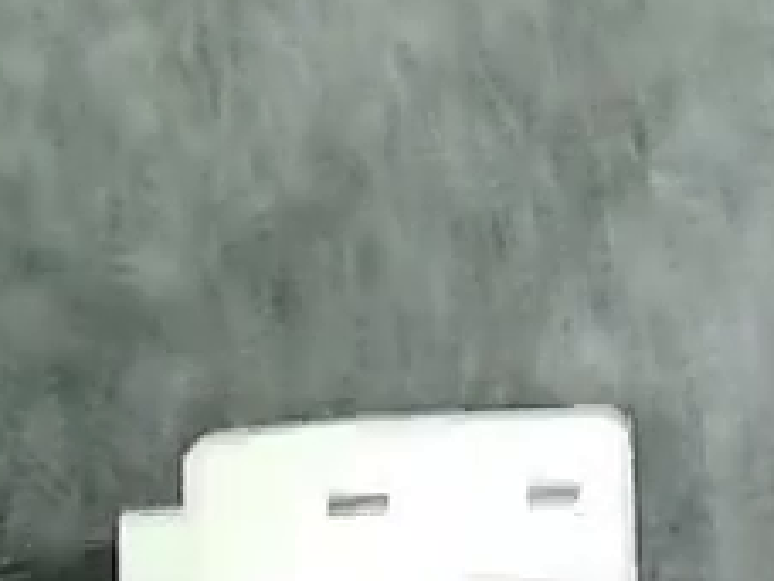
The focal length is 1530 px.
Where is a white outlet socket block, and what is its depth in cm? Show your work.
Location: (327, 562)
Edges: (119, 571), (634, 550)
Size in the image = √((634 - 119)² + (571 - 550)²) = 515 px
Physical size ≈ 5.5 cm
Distance from the camera = focal length · physical size / size in the image = 1530 · 5.5 / 515 = 16.3 cm
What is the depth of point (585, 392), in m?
0.186
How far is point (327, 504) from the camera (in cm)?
16.3
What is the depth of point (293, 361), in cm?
18.4
